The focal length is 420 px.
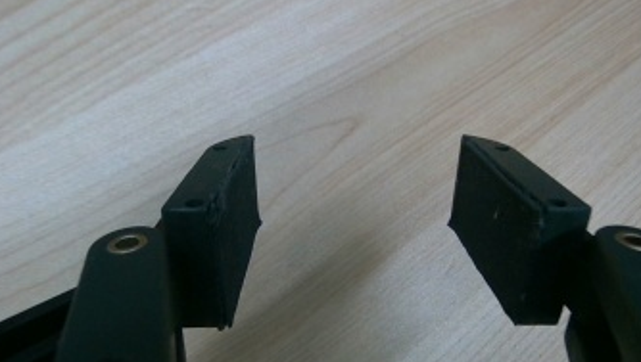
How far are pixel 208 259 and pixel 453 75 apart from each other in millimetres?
115

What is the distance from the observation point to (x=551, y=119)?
152 mm

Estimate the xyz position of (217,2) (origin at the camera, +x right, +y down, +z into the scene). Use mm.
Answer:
(-36, -63, 147)

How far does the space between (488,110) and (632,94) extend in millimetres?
65

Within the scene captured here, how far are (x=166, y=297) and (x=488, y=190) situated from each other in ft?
0.22

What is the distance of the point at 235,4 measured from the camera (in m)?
0.15

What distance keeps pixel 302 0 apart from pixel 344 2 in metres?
0.02

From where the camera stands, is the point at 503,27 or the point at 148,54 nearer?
the point at 148,54

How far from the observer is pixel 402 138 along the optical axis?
0.14m

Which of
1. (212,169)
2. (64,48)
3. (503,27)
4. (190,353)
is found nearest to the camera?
(212,169)

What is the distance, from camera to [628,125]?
6.17 inches

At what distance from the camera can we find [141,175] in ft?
0.41

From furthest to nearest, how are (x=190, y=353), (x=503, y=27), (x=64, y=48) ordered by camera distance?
(x=503, y=27) > (x=64, y=48) > (x=190, y=353)

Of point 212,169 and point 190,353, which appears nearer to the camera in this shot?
point 212,169

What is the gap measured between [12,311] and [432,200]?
0.12 metres

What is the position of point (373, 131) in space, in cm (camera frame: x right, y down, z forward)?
(1.8, -1.7, 14.1)

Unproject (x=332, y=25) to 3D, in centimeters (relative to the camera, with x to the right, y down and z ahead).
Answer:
(0.5, -5.6, 15.1)

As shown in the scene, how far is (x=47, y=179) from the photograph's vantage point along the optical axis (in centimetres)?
12.2

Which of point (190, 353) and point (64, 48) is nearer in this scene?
point (190, 353)

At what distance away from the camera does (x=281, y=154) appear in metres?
0.13

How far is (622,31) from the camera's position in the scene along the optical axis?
0.559 ft

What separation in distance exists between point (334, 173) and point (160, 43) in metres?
0.07

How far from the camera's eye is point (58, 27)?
13.6cm
